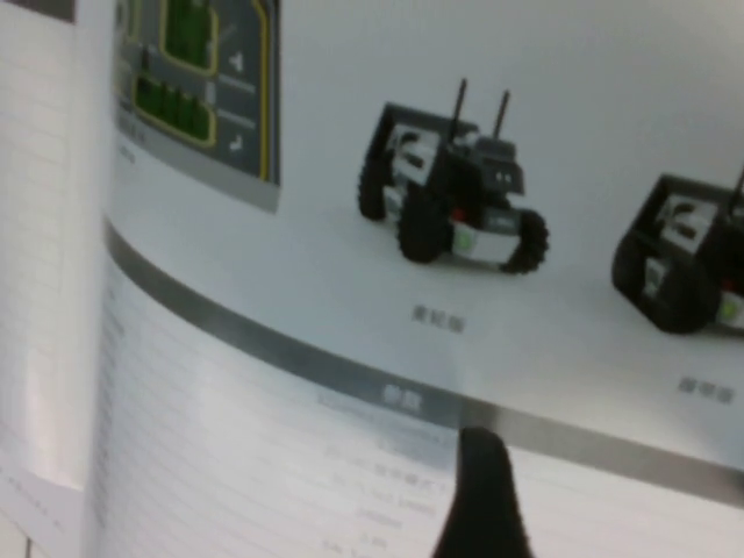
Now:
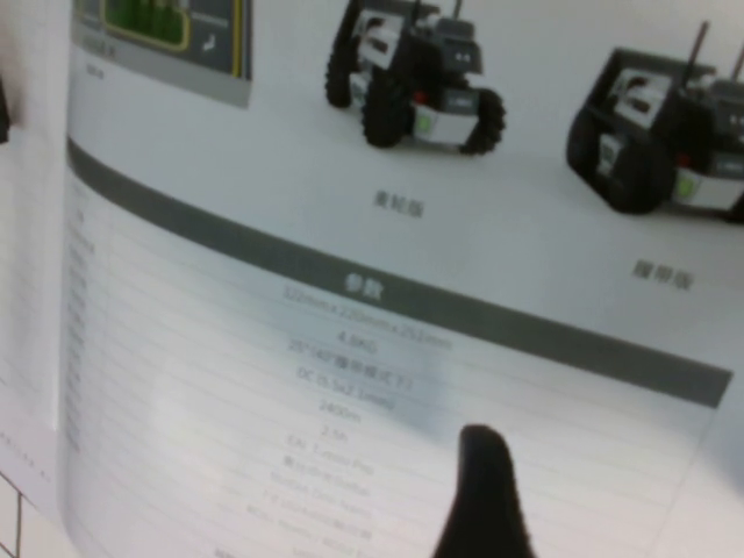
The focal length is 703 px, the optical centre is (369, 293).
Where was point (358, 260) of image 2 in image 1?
[396, 372]
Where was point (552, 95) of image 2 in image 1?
[597, 218]
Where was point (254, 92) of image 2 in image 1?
[282, 198]
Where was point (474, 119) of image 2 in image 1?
[516, 239]
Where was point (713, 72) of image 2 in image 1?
out of view
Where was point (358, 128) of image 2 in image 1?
[393, 242]
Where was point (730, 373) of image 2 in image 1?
out of view
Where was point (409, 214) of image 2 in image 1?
[449, 329]
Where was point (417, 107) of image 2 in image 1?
[456, 224]
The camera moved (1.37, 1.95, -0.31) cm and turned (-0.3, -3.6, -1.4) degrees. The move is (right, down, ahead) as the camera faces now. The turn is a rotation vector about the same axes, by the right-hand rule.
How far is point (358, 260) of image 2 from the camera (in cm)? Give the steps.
Match in image 1: (396, 372)
Lens distortion: small
Corrected for the turn = (396, 372) rotated by (0.3, 3.6, 1.4) degrees = (438, 370)
Shift in y = 370 - 260 = 110 px
Pixels from centre = 370 - 293 = 77 px
Depth = (focal length × move down - pixels from centre × move ahead) / shift = (703 × 1.95 - 77 × (-0.31)) / 110 = (1370.85 - (-23.87)) / 110 = 1394.72 / 110 = 12.7 cm
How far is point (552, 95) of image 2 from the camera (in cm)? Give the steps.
Match in image 1: (597, 218)
Lens distortion: small
Corrected for the turn = (597, 218) rotated by (0.3, 3.6, 1.4) degrees = (649, 219)
Shift in y = 219 - 95 = 124 px
Pixels from centre = 219 - 293 = -74 px
Depth = (focal length × move down - pixels from centre × move ahead) / shift = (703 × 1.95 - (-74) × (-0.31)) / 124 = (1370.85 - 22.94) / 124 = 1347.91 / 124 = 10.9 cm
